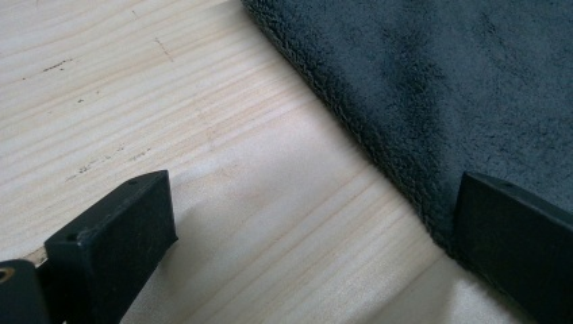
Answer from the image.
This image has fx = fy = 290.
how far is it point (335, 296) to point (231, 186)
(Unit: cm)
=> Point (335, 296) and point (231, 186) sit about 5.1 cm from each other.
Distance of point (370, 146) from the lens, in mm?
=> In camera coordinates, point (370, 146) has a depth of 102 mm.
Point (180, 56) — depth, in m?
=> The distance between the lens and point (180, 56) is 0.137 m.
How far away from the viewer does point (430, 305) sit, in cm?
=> In camera coordinates, point (430, 305) has a depth of 9.0 cm.
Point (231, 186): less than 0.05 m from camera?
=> no
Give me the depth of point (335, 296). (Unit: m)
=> The z-distance from the camera to point (335, 296) is 0.091 m.
